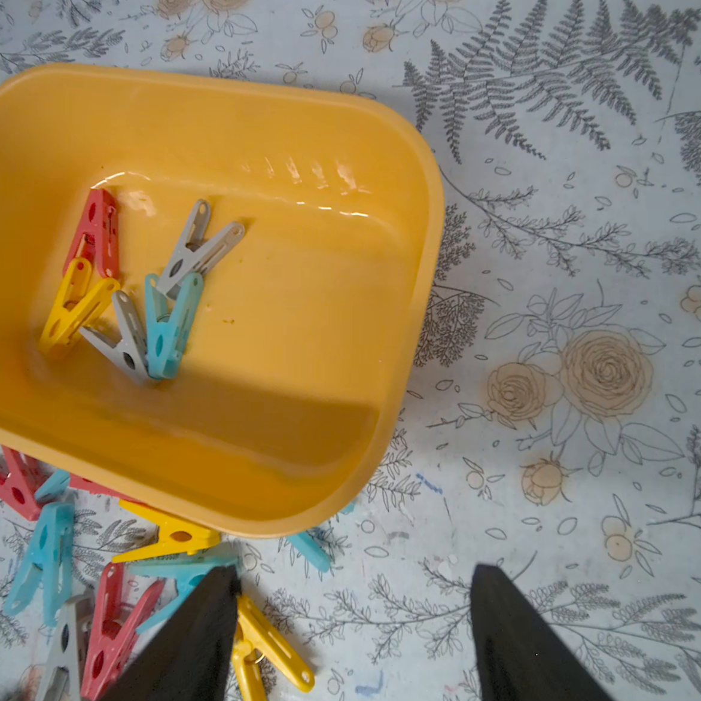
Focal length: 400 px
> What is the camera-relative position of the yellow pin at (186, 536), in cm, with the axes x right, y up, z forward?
(-8.4, -8.4, 20.3)
